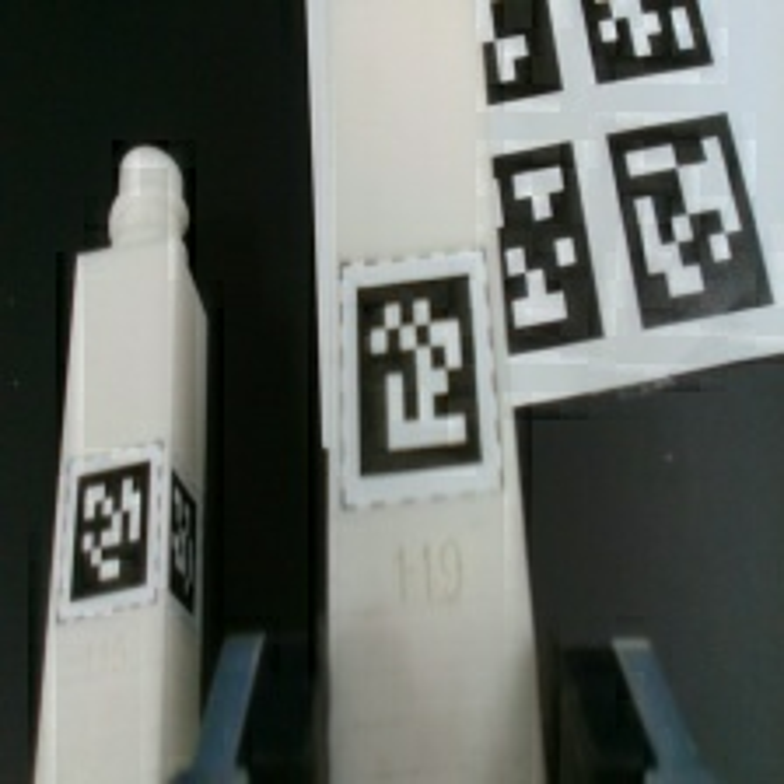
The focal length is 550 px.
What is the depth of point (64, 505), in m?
0.150
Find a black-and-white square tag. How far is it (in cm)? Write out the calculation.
Position in the image: (694, 250)
Edges: (628, 231), (749, 208)
Apparent size = sqrt((749 - 628)**2 + (231 - 208)**2) = 123 px
True size ~ 4.5 cm
Depth = focal length * true size / apparent size = 550 * 4.5 / 123 = 20.1 cm
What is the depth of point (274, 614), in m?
0.172
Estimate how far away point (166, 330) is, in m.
0.162
